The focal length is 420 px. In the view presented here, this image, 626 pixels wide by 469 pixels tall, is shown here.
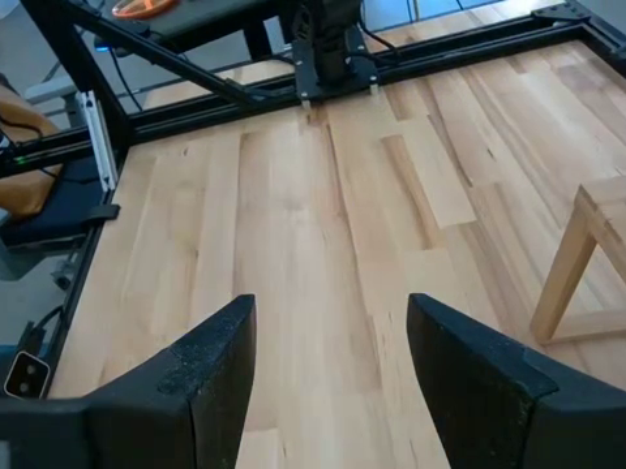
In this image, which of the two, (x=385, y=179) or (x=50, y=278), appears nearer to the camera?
(x=385, y=179)

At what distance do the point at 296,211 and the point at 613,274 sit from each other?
329mm

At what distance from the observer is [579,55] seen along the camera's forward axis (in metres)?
0.621

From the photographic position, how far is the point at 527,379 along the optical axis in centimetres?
6.4

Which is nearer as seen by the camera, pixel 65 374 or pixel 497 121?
pixel 65 374

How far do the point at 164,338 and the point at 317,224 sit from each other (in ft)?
0.694

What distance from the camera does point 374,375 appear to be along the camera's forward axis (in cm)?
36.9

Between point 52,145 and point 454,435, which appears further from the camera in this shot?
point 52,145

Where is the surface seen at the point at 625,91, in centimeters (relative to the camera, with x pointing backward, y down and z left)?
(-55.0, -18.2, -39.9)

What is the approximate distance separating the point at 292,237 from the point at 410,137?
22.0 centimetres

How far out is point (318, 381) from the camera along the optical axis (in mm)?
376

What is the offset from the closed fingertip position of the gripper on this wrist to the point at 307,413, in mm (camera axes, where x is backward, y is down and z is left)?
(-249, 134, 12)

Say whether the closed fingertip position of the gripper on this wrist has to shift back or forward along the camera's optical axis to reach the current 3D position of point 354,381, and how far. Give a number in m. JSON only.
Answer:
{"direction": "forward", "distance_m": 0.260}

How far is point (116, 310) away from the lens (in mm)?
472

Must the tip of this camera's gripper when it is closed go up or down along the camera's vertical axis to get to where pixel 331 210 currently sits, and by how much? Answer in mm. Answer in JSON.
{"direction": "up", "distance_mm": 49}

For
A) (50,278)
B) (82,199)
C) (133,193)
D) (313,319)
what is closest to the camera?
(313,319)

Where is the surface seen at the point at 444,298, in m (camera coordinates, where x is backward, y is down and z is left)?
(-0.406, 0.062, -0.125)

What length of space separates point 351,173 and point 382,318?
216 millimetres

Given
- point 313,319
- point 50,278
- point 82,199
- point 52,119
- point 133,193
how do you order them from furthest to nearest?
1. point 50,278
2. point 52,119
3. point 82,199
4. point 133,193
5. point 313,319

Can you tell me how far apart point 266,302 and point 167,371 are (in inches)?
15.06

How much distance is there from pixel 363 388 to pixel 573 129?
411 millimetres

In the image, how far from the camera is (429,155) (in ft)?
1.781

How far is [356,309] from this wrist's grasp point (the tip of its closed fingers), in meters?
0.313

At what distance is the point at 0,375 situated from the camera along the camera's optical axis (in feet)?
1.233

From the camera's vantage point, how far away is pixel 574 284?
296 mm

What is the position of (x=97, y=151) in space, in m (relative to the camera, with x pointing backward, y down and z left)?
(-0.641, -0.129, 0.336)

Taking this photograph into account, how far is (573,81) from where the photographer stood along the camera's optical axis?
0.585 metres
